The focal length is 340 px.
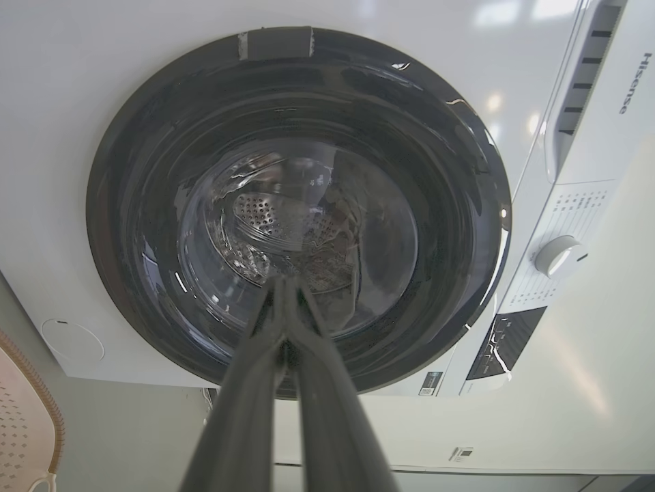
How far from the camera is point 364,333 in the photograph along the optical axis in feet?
1.52

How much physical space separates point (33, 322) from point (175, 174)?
403 mm

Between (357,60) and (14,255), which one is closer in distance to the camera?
(357,60)

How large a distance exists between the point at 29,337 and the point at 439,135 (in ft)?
2.16

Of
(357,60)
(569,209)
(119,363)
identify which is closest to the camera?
(357,60)

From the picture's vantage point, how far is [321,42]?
25.1 cm

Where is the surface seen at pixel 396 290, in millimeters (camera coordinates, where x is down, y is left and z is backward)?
(55, -83, -434)

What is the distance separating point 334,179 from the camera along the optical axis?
1.207 feet

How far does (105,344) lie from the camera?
1.643ft

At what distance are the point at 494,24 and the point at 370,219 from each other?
8.30 inches

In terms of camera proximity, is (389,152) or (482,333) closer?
(389,152)

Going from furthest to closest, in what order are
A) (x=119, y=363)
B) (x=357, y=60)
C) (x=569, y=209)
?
(x=119, y=363)
(x=569, y=209)
(x=357, y=60)

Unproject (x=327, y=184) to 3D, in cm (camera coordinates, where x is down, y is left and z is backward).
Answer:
(-6.9, 0.2, -37.2)

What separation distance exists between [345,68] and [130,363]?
1.828 feet

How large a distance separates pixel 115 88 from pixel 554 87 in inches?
15.38

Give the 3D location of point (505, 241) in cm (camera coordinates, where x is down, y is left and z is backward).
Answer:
(-0.5, -17.6, -35.6)

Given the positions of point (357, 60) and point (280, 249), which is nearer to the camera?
point (357, 60)

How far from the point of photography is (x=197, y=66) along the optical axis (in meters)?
0.26

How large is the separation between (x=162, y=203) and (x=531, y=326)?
48.2 centimetres

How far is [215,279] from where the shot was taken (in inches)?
17.03

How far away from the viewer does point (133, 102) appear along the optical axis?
10.59 inches

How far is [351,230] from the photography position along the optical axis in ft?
1.36

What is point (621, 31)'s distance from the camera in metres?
0.28
